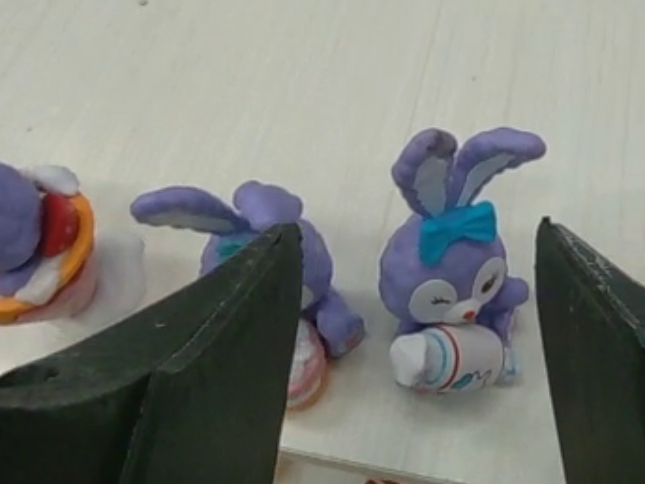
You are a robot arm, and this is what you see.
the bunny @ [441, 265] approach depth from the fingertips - 0.015 meters.
